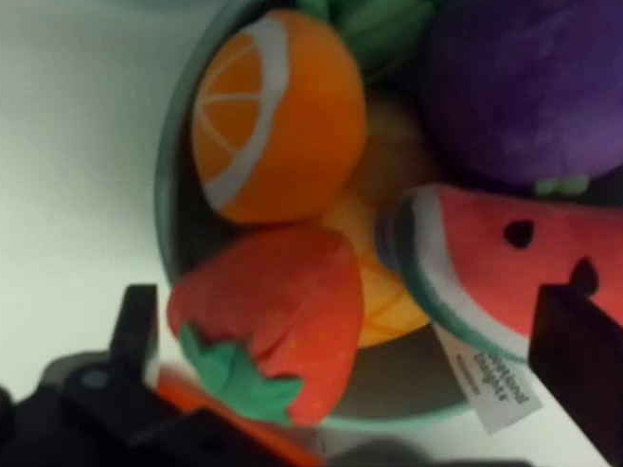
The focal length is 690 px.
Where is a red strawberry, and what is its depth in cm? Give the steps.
Pixel: (276, 305)
Endpoints: (265, 231), (265, 422)
Size in the image = 422 - 231 = 191 px
Actual size ≈ 4.9 cm
Distance = focal length * actual size / size in the image = 690 * 4.9 / 191 = 17.7 cm
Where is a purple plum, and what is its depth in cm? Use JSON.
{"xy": [551, 62], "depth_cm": 17.4}
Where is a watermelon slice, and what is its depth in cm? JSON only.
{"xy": [622, 266], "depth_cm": 16.8}
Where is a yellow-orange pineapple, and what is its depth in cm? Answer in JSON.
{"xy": [385, 308], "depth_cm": 20.8}
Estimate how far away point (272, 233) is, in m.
0.185
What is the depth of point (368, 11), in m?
0.194
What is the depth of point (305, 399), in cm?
17.3
